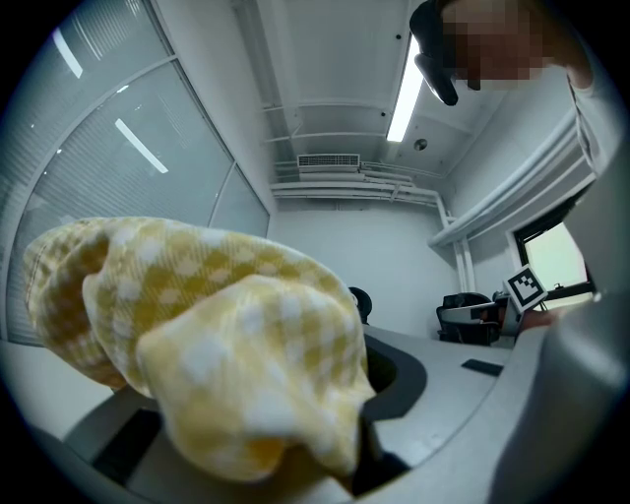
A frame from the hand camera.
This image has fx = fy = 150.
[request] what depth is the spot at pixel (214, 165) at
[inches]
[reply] It's about 41.2 inches away.
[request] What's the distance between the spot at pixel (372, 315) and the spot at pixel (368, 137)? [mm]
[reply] About 2816 millimeters apart.
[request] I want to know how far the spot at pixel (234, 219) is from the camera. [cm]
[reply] The depth is 144.7 centimeters.
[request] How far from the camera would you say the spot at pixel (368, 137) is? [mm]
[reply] Maybe 2014 millimeters.
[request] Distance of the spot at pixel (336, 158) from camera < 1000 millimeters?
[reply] No.
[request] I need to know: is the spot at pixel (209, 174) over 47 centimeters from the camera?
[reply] Yes.
